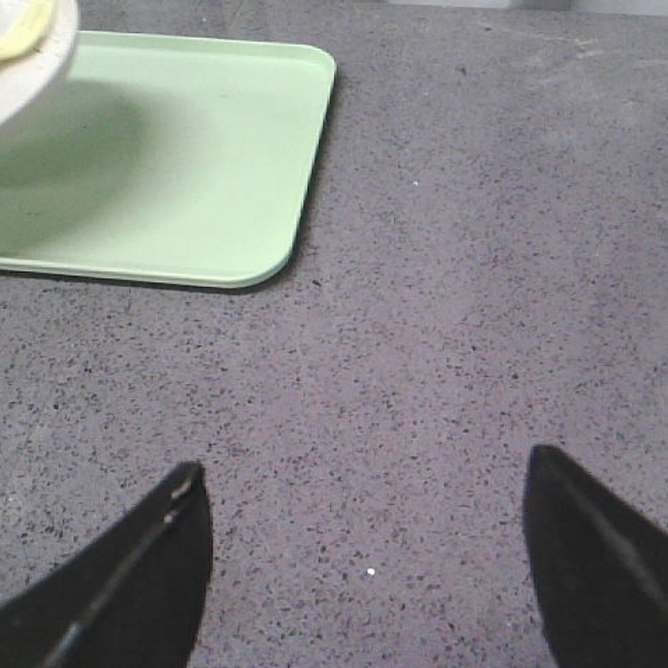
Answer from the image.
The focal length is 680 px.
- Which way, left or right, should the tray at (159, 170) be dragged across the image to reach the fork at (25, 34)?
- Left.
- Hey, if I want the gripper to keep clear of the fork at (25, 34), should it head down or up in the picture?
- Down.
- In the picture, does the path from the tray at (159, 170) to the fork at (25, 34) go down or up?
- Up.
